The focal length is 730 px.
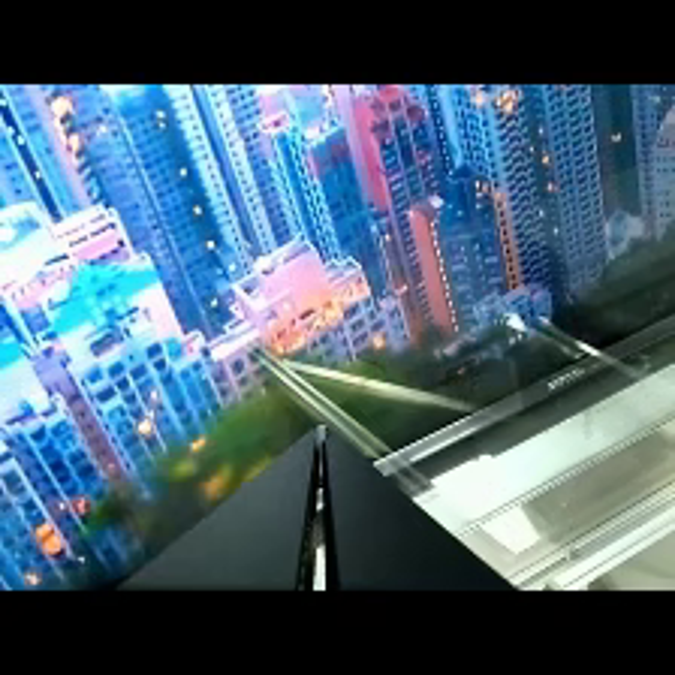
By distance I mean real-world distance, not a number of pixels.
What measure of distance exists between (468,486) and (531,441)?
0.051 m

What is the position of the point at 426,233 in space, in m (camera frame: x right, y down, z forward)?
(0.060, -0.063, 0.391)

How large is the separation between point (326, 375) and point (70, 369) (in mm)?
133

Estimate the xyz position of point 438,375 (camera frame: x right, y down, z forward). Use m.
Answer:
(0.072, 0.015, 0.422)

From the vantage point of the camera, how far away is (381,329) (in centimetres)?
39.7

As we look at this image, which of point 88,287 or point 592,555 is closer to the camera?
point 88,287

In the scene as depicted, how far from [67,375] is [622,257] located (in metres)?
0.335

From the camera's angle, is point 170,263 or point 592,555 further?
point 592,555

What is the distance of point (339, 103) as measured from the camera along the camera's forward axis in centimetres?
35.1

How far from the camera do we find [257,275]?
14.18 inches

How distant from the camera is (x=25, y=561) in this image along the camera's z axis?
358 millimetres

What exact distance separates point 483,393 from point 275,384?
135 millimetres

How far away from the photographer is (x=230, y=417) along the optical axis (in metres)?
0.379

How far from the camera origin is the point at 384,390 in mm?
411

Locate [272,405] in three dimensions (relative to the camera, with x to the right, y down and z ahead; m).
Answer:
(-0.022, 0.030, 0.387)

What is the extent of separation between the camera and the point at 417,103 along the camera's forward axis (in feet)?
1.203

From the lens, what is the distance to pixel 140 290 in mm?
341

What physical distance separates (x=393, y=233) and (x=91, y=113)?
16.0 centimetres

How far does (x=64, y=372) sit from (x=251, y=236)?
10.9 centimetres

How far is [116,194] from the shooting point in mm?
323

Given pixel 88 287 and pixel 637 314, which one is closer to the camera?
pixel 88 287
